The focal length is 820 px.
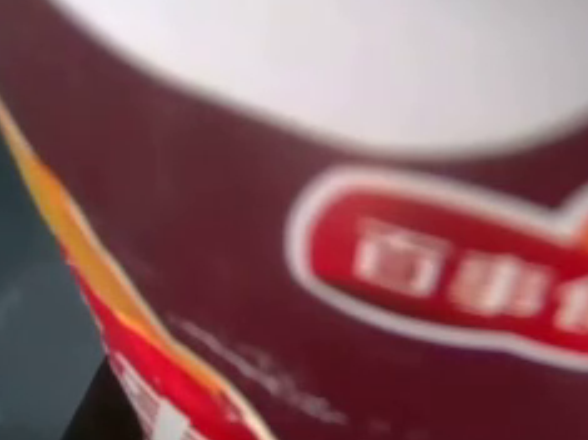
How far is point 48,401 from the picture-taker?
254mm

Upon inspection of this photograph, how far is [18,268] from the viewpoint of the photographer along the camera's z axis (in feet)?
0.903

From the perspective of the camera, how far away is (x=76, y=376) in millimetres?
259

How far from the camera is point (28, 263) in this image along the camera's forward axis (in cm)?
27.7

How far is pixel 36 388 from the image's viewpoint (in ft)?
0.839

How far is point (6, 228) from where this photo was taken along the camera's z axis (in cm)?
28.2
